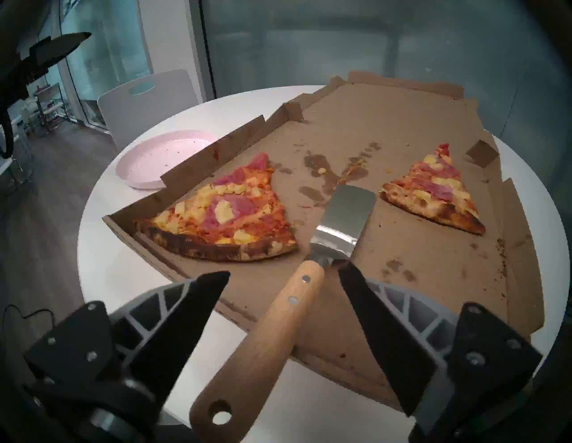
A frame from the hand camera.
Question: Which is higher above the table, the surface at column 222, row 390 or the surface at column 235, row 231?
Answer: The surface at column 222, row 390.

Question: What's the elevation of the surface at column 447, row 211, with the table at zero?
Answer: Around 2.1 centimeters.

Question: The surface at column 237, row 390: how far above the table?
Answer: Around 8.7 centimeters.

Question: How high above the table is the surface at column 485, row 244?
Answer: Around 0.0 centimeters.

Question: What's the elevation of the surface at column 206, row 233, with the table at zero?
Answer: Around 1.6 centimeters.

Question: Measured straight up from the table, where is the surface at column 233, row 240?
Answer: Around 1.7 centimeters.

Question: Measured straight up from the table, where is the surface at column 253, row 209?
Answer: Around 1.6 centimeters.

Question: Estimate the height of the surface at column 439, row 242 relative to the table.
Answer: Around 0.0 centimeters.

